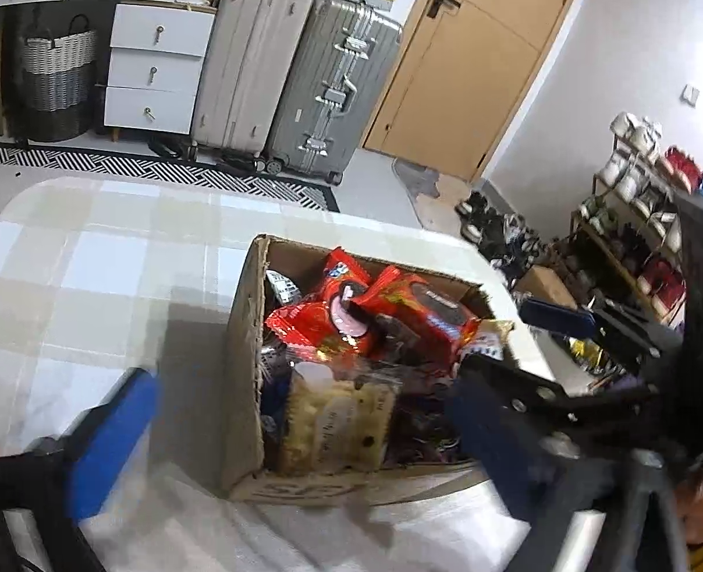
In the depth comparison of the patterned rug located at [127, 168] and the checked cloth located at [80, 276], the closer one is the checked cloth.
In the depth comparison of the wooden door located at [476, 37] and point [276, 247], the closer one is point [276, 247].
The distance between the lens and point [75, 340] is 22.0 centimetres.
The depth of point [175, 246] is 33.2 centimetres.
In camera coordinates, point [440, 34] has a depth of 151.3 centimetres.
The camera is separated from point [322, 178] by 148.9 centimetres.
